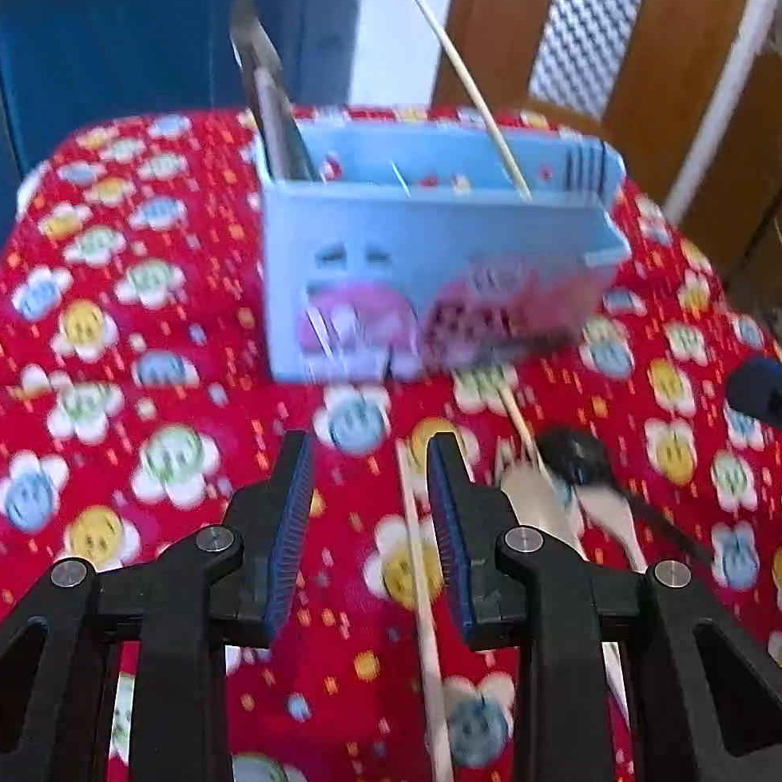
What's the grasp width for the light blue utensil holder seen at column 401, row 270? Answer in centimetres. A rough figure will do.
12 cm
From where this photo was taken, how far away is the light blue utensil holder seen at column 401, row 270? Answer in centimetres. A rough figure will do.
20 cm
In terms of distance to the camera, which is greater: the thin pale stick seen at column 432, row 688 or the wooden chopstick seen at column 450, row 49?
the wooden chopstick
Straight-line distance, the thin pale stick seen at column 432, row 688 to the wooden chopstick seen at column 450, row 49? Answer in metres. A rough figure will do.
0.28 m
